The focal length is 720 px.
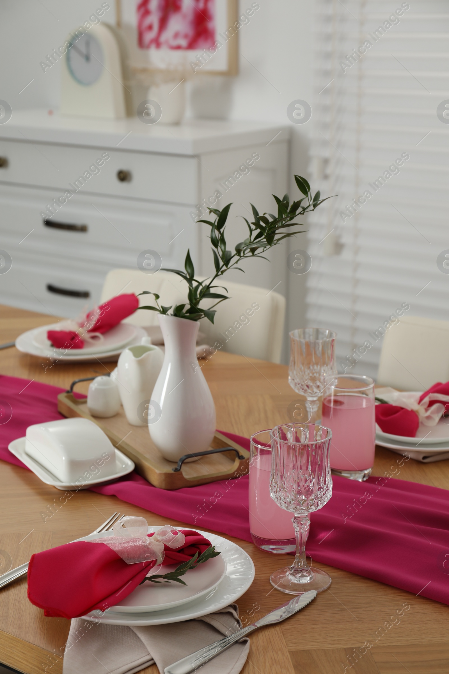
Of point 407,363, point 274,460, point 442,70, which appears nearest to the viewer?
point 274,460

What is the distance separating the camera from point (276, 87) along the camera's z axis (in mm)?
2771

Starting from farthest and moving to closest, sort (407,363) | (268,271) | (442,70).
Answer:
1. (268,271)
2. (442,70)
3. (407,363)

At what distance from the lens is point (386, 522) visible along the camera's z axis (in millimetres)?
889

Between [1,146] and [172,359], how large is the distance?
86.4 inches

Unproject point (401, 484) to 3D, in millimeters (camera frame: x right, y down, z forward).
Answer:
(245, 204, 994)

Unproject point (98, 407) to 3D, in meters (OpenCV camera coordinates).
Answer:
(-0.21, 0.12, 1.19)

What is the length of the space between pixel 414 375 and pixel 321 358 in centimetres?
52

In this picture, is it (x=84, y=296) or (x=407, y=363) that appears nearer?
(x=407, y=363)

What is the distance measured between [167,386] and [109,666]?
434mm

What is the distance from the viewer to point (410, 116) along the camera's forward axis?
8.09 ft

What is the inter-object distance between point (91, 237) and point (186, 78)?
2.33 feet

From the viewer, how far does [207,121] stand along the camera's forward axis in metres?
2.91

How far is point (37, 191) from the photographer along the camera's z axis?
284cm

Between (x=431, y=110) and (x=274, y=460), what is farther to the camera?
(x=431, y=110)

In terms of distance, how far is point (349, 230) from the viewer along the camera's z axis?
2.68 metres

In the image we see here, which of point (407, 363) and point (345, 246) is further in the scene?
point (345, 246)

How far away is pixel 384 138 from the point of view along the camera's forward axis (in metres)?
2.54

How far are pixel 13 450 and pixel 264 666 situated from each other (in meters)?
0.57

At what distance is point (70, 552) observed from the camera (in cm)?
72

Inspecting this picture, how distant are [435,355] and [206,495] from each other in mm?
757

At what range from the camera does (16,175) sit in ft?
9.46

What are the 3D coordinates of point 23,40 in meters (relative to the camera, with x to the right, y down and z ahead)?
(-0.95, -1.39, 3.37)
